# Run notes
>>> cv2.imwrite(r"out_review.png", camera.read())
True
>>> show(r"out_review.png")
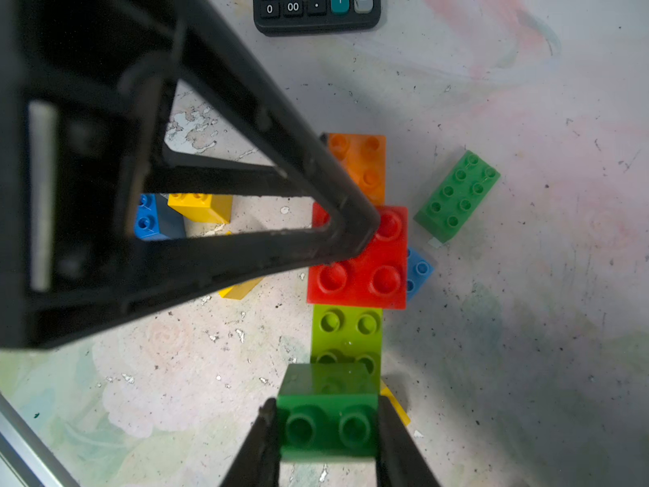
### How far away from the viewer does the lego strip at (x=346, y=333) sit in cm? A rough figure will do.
11 centimetres

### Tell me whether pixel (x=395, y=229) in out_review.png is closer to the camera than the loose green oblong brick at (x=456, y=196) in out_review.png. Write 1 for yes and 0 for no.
1

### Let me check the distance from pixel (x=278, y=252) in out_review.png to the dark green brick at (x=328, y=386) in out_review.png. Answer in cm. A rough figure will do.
5 centimetres

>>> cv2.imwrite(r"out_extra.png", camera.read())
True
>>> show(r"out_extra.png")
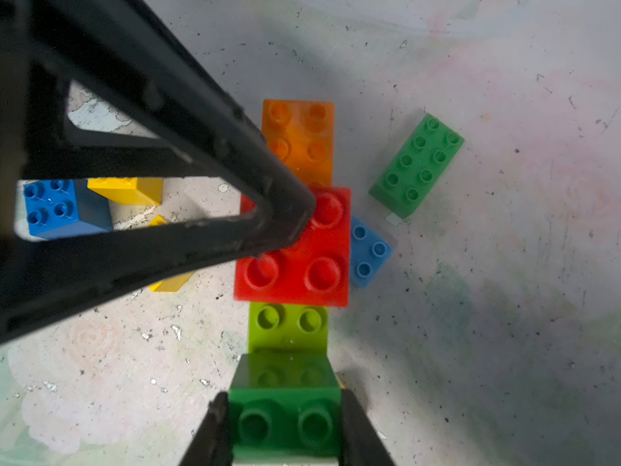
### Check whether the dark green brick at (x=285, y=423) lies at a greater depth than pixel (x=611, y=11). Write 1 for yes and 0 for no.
0

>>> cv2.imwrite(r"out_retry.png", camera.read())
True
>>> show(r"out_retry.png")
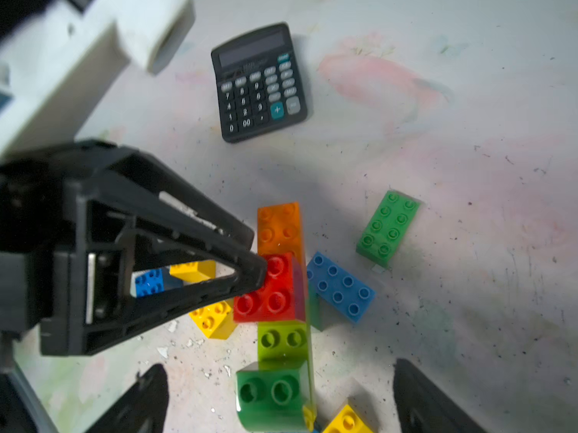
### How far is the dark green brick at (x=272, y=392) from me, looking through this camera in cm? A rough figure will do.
11 centimetres

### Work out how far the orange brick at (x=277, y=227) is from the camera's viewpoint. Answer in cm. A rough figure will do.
17 centimetres

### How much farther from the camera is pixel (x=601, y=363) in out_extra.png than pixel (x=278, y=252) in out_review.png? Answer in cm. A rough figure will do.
16 centimetres

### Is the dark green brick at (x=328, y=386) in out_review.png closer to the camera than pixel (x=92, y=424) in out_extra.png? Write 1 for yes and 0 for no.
1

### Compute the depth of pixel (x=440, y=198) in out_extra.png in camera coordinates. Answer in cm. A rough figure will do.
24 centimetres

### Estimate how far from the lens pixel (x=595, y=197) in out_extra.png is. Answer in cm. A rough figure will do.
25 centimetres

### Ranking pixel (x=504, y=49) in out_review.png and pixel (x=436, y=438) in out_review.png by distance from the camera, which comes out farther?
pixel (x=504, y=49) in out_review.png

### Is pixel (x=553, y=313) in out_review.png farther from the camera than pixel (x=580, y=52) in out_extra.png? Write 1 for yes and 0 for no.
0

